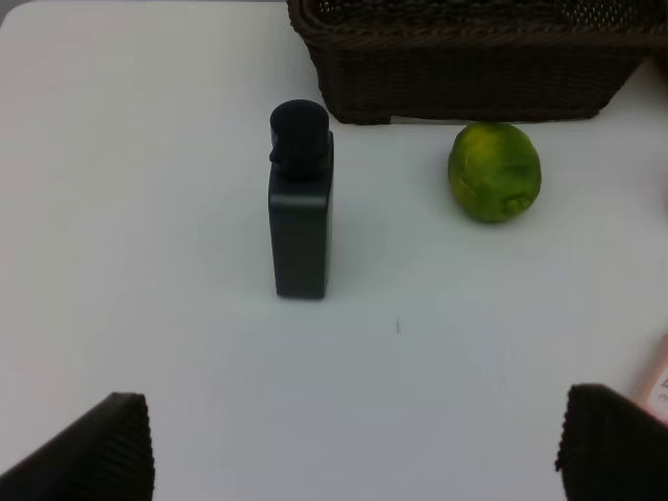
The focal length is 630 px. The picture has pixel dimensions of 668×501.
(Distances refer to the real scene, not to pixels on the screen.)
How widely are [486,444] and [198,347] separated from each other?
187 millimetres

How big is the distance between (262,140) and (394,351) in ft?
0.71

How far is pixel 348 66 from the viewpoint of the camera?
479 millimetres

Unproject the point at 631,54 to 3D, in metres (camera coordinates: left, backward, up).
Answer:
(-0.220, -0.472, 0.141)

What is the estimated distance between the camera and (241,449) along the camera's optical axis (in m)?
0.37

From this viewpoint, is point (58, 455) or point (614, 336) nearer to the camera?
point (58, 455)

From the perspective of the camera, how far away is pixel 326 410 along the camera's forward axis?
1.268 ft

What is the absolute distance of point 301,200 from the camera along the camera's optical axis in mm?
347

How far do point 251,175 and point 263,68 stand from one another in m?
0.14

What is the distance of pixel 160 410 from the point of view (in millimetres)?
382

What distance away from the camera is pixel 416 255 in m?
0.46

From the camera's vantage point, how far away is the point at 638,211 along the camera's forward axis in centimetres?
49.7

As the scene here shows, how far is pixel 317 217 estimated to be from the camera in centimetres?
35.4

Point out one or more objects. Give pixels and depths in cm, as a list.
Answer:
- pump bottle (301, 209): 34.9 cm

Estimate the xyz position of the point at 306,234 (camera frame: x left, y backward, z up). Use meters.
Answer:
(0.015, -0.368, 0.007)

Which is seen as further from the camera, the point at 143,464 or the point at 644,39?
the point at 644,39

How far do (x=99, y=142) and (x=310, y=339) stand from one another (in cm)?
25.0
